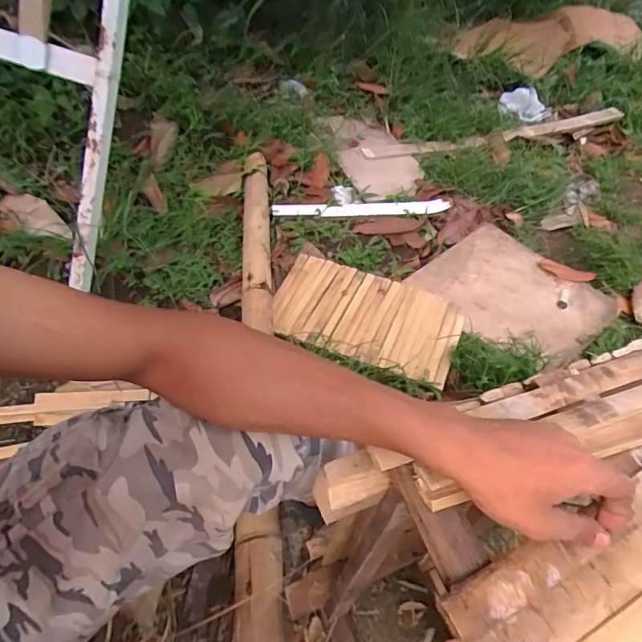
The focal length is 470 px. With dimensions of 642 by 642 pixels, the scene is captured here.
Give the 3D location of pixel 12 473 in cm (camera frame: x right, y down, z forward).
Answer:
(-28.1, 13.9, 42.7)

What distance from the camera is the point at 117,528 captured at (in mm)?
394

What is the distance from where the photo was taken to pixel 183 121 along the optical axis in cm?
144.6

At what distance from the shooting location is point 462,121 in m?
1.810

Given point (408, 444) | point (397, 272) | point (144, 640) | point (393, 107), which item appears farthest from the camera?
point (393, 107)

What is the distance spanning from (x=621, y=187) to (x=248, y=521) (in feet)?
5.846

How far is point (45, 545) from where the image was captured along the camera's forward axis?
393 mm

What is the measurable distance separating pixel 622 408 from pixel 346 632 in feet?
1.774

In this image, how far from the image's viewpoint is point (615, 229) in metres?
1.556

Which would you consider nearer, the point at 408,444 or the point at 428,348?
the point at 408,444

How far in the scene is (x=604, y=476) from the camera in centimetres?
31.3

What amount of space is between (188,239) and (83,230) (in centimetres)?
35.3

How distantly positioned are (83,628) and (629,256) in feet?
5.009

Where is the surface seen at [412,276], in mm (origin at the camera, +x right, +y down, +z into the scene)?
(257, -125, 1313)

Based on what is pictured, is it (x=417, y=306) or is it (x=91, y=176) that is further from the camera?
(x=417, y=306)

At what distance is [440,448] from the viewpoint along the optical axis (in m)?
0.328

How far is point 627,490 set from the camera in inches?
12.53

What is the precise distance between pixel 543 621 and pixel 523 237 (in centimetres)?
134.6

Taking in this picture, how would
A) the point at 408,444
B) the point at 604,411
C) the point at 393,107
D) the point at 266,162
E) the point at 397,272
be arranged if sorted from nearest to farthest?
the point at 408,444, the point at 604,411, the point at 397,272, the point at 266,162, the point at 393,107

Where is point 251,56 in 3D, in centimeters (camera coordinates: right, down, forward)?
(-29.1, -110.9, 196.7)

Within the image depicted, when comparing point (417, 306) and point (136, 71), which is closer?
point (417, 306)

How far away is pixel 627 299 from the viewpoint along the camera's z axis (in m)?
1.312

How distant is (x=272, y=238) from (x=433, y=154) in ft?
2.629
